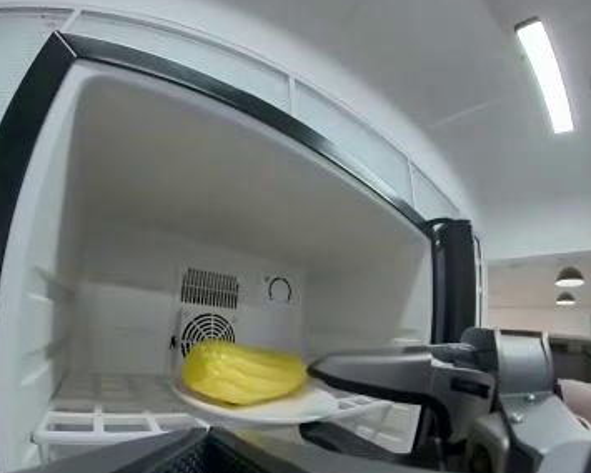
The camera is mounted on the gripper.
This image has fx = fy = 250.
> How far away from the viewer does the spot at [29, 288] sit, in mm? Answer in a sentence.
Along the camera's viewing axis, the spot at [29, 288] is 61 mm out.
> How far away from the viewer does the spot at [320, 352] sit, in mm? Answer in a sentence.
Along the camera's viewing axis, the spot at [320, 352] is 363 mm out.
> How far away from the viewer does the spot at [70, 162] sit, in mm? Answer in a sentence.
Along the camera's viewing axis, the spot at [70, 162] is 102 mm out.
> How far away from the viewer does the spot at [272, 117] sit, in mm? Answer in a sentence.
Along the camera's viewing axis, the spot at [272, 117] is 162 mm out.
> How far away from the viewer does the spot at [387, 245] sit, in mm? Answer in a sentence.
Along the camera's viewing axis, the spot at [387, 245] is 316 mm out.
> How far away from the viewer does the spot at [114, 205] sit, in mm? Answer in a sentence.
Along the camera's viewing axis, the spot at [114, 205] is 208 mm out.
